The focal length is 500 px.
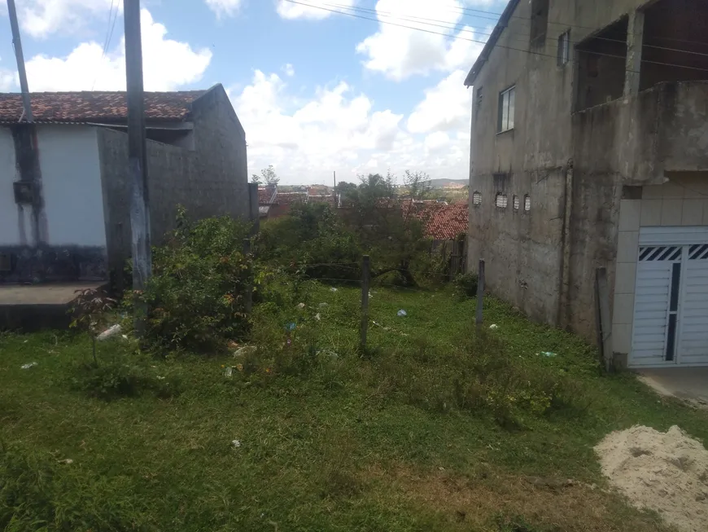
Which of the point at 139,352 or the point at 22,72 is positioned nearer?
the point at 139,352

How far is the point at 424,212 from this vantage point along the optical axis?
16969 millimetres

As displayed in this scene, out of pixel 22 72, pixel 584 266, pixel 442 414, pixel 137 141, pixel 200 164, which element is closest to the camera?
pixel 442 414

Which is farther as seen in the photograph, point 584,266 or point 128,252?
point 128,252

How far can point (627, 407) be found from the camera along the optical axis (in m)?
6.00

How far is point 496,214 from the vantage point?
41.5ft

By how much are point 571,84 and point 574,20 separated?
3.52 ft

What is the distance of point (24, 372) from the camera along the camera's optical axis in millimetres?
5684

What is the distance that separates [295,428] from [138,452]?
138 cm

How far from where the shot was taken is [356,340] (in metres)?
7.42

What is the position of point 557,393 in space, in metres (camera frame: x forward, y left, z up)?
(5.80, -2.36, -1.49)

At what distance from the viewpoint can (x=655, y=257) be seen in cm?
738

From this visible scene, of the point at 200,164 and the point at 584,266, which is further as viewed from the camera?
the point at 200,164

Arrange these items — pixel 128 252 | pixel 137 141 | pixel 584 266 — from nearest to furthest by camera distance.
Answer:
pixel 137 141, pixel 584 266, pixel 128 252

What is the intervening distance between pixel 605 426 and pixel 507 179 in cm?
746

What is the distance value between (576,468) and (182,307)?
503cm

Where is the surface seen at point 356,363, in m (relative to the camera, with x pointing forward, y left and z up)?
(6.51, -0.03, -1.28)

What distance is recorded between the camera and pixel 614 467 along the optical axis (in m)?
4.41

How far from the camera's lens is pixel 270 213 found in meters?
31.1

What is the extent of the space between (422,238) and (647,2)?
9.91 m

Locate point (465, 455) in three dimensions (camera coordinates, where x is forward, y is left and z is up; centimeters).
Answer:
(452, -101, -172)

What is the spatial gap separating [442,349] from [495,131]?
753 centimetres

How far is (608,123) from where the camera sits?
7.40m
